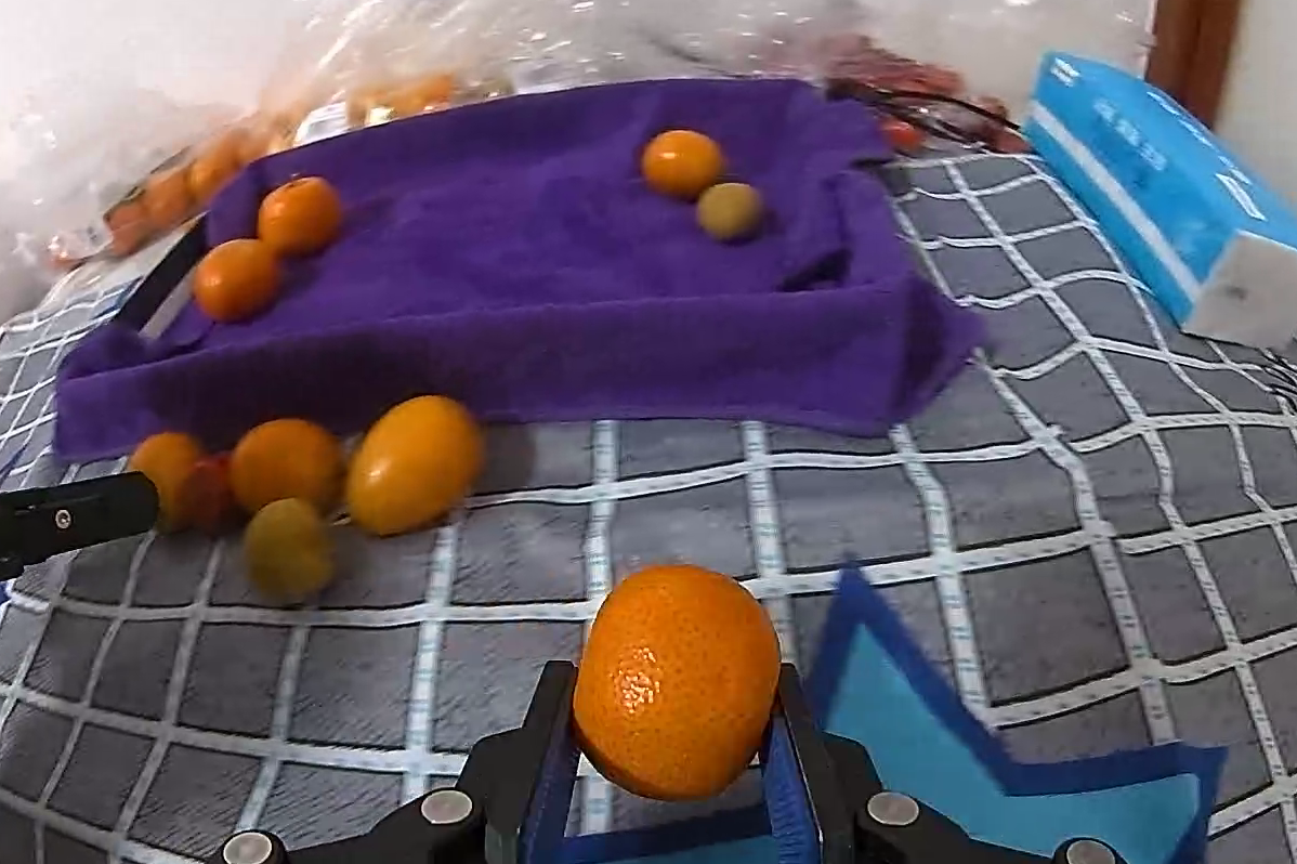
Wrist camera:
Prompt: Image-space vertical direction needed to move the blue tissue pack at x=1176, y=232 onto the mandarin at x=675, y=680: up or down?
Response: Down.

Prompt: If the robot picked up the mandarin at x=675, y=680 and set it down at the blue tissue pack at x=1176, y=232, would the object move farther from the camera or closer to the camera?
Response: Farther.

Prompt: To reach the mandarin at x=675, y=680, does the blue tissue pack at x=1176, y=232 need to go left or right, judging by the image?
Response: Left.

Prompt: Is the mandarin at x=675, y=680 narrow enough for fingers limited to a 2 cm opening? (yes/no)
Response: No.

